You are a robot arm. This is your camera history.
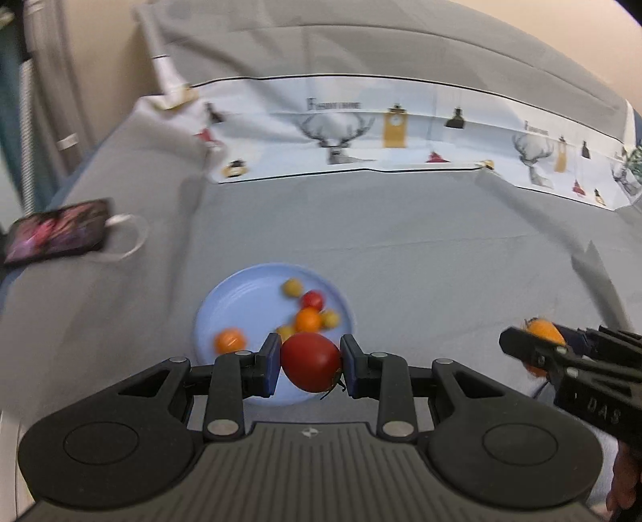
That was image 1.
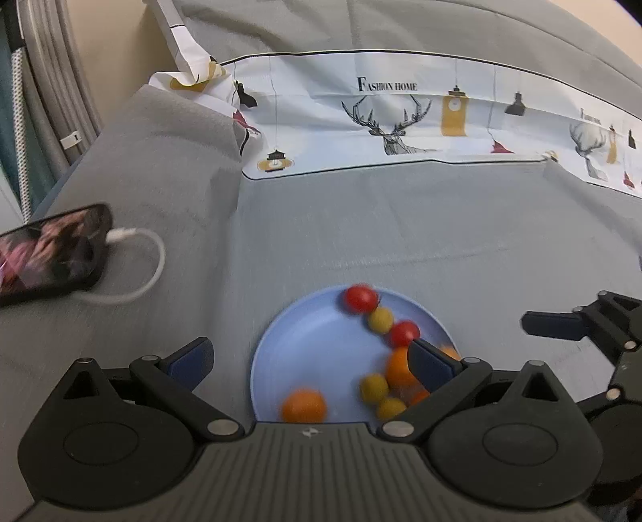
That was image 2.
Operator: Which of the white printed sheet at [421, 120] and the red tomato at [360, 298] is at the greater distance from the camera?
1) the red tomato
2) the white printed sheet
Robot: 2)
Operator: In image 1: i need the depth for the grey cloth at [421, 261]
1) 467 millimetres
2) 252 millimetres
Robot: 1)
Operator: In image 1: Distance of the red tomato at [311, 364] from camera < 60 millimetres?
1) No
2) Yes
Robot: 1)
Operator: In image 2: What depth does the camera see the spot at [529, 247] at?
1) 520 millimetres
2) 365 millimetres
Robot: 2)
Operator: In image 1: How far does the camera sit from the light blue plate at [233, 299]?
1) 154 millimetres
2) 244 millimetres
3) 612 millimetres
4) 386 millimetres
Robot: 4)
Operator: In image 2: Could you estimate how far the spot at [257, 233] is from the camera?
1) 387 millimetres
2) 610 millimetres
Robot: 1)
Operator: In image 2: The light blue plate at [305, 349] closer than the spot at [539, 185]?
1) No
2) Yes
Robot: 2)
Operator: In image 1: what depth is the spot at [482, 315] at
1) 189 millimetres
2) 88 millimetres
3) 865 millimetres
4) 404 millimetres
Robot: 4)
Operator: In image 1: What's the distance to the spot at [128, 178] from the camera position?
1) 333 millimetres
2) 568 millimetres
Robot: 1)
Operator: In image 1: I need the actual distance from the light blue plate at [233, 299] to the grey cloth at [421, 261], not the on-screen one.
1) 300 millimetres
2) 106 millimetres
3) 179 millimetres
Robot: 1)
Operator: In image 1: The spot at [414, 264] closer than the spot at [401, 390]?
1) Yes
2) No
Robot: 2)
